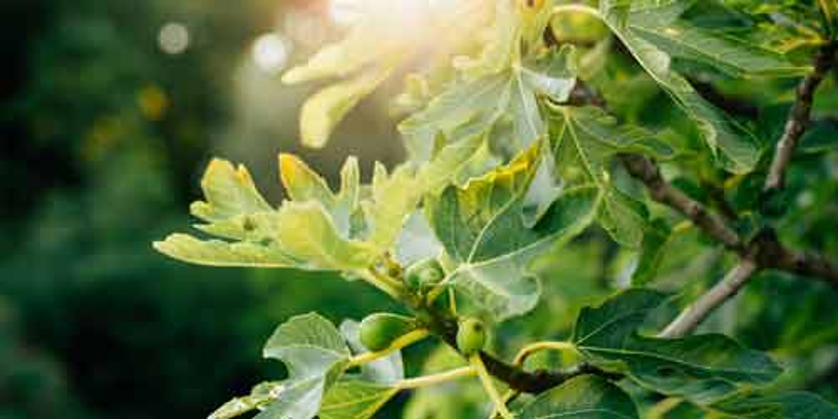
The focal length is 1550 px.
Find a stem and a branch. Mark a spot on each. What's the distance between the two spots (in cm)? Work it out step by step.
Stem: pixel (681, 201), depth ≈ 98.9 cm
Branch: pixel (513, 371), depth ≈ 88.2 cm
Difference in the image plane ≈ 14.9 cm
Depth difference = 98.9 − 88.2 = 10.7 cm
Total distance = √(difference in the image plane² + depth difference²) = √(14.9² + 10.7²) = 18.3 cm
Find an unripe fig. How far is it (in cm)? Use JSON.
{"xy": [384, 329], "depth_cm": 82.8}
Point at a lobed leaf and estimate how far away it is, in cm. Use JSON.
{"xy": [666, 356], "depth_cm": 86.2}
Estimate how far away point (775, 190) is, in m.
0.996
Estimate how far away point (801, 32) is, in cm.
95.1
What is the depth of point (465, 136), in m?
0.850
